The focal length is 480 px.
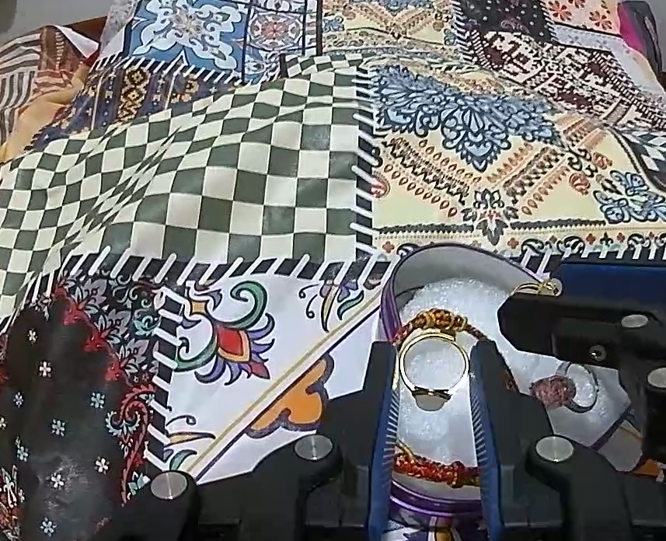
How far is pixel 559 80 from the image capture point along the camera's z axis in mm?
482

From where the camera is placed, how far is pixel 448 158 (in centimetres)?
23.5

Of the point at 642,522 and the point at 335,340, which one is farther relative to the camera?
the point at 335,340

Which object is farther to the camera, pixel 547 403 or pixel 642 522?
pixel 547 403

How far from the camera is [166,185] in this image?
0.207 meters

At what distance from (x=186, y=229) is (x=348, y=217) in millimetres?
75

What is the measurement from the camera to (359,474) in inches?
3.07

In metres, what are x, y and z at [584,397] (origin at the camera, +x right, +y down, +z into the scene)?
(0.088, 0.048, 0.150)

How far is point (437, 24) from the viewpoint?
0.508 metres

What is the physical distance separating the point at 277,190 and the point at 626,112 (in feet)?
1.413

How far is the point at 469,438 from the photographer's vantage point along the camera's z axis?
13.9cm

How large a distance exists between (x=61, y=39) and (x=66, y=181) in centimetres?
67.0

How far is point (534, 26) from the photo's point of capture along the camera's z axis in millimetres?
531

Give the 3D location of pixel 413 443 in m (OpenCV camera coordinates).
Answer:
(0.023, 0.053, 0.138)

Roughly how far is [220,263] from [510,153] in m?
0.156

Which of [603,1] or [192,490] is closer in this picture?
[192,490]

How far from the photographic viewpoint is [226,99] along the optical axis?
0.260 metres

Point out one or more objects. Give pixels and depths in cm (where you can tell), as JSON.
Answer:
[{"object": "open purple-rimmed box", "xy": [391, 297], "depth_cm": 16.5}, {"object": "pink stone", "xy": [561, 385], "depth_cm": 15.2}, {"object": "plain gold ring", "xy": [406, 358]}, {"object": "braided red-orange bracelet", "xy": [435, 318]}]
